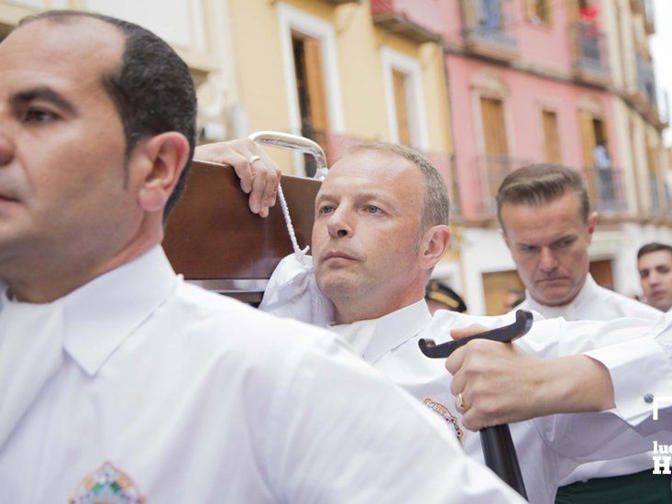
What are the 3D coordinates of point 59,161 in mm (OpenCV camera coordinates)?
(-381, -124, 1157)

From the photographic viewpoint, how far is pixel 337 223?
2107 mm

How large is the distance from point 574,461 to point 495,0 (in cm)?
1336

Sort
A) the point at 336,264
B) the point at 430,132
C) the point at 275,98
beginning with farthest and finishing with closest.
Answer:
1. the point at 430,132
2. the point at 275,98
3. the point at 336,264

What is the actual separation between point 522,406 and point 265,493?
0.59 metres

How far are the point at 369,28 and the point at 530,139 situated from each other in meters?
4.92

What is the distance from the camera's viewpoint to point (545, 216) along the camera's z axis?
10.8 ft

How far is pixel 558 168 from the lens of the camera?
344cm

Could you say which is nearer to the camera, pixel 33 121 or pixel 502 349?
pixel 33 121

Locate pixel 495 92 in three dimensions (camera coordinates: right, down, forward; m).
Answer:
(2.70, -2.71, 14.17)

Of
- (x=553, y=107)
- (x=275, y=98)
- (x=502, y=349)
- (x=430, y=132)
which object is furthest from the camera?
(x=553, y=107)

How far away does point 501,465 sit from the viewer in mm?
1510

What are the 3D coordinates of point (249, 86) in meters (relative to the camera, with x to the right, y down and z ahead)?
(-0.91, -1.74, 8.84)

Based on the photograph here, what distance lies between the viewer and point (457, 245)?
12720mm

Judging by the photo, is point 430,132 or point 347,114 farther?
point 430,132

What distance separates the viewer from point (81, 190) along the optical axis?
1.18 meters

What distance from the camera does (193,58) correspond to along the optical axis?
7.78 meters

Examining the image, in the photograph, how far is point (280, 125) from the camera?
925 centimetres

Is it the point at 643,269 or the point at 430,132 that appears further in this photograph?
the point at 430,132

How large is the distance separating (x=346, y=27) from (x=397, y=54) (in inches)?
53.8

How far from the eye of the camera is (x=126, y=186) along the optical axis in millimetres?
1236

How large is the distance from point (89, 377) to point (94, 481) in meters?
0.15

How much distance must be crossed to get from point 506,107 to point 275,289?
1306cm
